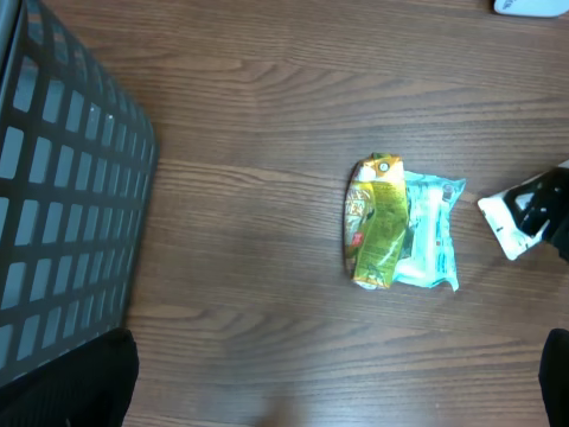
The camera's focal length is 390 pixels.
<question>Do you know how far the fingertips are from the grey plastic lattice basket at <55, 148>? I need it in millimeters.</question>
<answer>~227 millimeters</answer>
